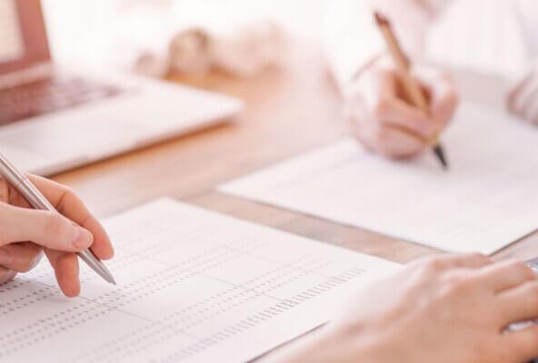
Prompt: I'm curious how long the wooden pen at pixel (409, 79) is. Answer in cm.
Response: 13.0 centimetres end to end.

